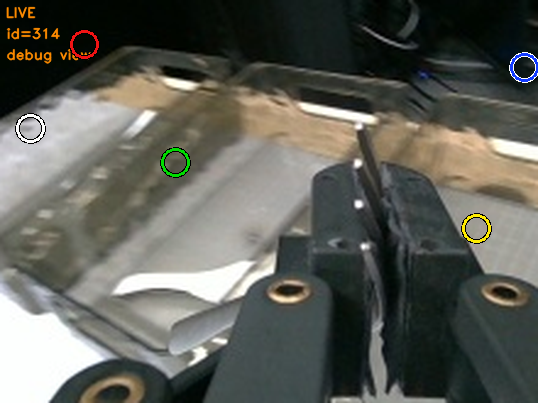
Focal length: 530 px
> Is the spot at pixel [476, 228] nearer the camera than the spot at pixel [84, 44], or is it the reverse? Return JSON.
{"result": "spot at pixel [476, 228]"}
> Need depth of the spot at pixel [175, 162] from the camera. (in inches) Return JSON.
{"result_in": 18.5}
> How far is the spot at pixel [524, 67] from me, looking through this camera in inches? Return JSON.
{"result_in": 57.3}
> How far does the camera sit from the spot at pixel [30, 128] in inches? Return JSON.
{"result_in": 20.6}
